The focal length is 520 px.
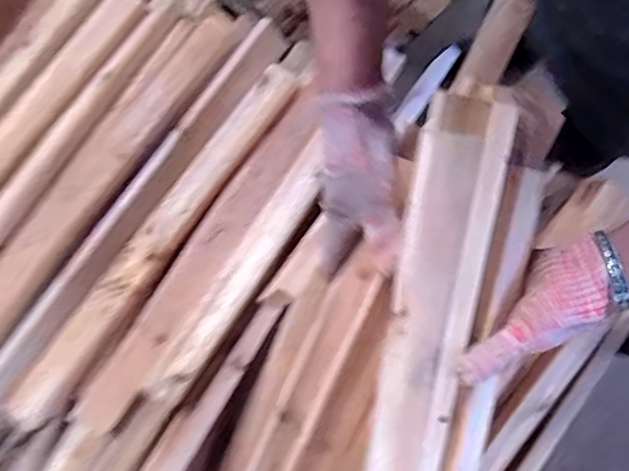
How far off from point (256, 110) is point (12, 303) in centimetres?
35.2

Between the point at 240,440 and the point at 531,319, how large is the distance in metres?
0.400

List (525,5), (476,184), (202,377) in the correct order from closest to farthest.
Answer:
(476,184) < (525,5) < (202,377)

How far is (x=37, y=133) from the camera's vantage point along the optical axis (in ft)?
2.244

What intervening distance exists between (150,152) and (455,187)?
1.361 feet

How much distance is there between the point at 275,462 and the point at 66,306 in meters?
0.310

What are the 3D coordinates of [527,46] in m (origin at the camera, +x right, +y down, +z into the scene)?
(0.233, -0.207, 0.550)

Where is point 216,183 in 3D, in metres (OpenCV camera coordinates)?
(-0.116, -0.063, 0.660)

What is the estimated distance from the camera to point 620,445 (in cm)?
123.1

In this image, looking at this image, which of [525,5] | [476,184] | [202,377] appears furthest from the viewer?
[202,377]

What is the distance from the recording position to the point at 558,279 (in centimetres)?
39.6

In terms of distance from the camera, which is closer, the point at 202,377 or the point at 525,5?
the point at 525,5

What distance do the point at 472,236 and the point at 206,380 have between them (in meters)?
0.391

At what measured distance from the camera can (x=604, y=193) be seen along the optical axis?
60.5cm

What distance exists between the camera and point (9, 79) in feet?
2.335

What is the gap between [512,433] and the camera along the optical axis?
1.841 ft

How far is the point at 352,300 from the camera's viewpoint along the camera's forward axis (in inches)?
17.90

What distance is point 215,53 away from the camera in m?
0.668

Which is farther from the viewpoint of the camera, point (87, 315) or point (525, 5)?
point (87, 315)

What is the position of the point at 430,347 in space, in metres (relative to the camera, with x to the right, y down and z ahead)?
(0.090, 0.087, 0.393)

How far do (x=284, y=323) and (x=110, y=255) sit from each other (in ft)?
0.728

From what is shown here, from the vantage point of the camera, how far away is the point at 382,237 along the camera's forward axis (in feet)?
1.314

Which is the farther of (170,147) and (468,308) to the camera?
(170,147)
